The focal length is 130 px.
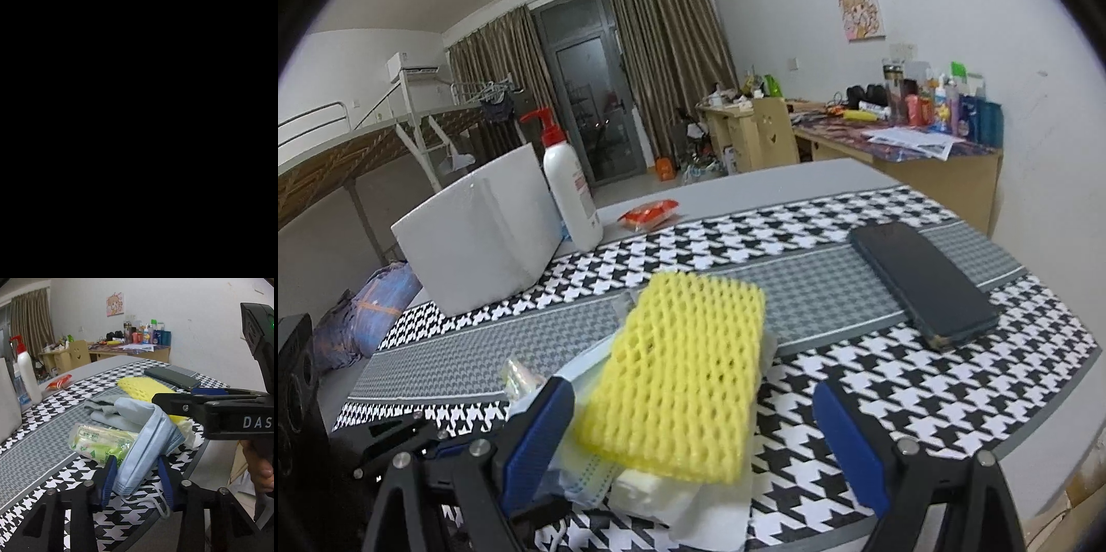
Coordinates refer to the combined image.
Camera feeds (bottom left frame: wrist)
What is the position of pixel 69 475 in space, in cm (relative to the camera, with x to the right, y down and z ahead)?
(-8.3, 7.3, 13.3)

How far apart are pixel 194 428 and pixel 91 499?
18.7cm

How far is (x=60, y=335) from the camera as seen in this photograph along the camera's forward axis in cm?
228.6

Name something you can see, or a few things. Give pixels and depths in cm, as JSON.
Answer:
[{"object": "green tissue pack", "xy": [102, 442], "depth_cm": 12.5}, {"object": "blue face mask", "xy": [149, 440], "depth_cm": 10.5}]

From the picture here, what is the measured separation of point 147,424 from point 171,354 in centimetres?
120.2

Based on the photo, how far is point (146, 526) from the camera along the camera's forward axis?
0.090 meters

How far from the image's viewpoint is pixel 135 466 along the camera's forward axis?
0.105 m

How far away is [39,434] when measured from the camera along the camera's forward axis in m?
0.187

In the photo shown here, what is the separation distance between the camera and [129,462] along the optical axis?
0.352 feet

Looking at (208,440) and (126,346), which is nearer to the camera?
(208,440)

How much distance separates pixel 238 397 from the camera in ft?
0.207

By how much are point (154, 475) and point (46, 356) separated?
9.299 feet

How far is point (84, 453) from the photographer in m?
0.121

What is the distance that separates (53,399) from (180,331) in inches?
44.10

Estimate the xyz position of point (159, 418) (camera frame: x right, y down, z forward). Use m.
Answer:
(0.019, 0.003, 0.106)

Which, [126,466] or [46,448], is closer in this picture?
[126,466]

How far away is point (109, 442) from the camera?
5.00 inches

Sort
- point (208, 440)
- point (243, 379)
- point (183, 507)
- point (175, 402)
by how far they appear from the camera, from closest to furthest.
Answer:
point (183, 507) → point (175, 402) → point (208, 440) → point (243, 379)
